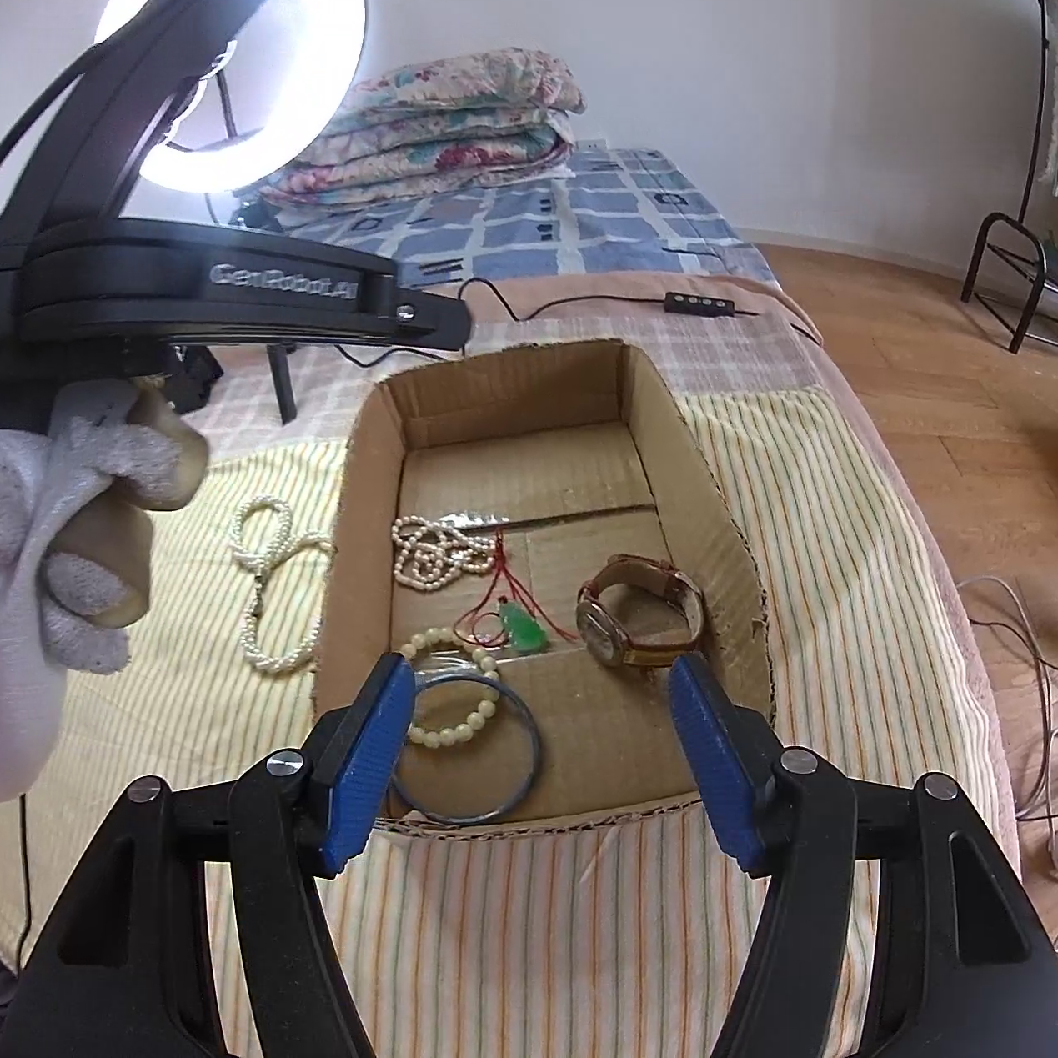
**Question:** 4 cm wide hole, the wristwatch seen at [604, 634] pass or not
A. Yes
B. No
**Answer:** B

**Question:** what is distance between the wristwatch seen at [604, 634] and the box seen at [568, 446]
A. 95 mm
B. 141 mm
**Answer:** B

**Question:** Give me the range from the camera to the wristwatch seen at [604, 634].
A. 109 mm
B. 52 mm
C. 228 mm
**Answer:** C

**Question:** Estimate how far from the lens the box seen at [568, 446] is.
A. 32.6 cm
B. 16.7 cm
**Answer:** A

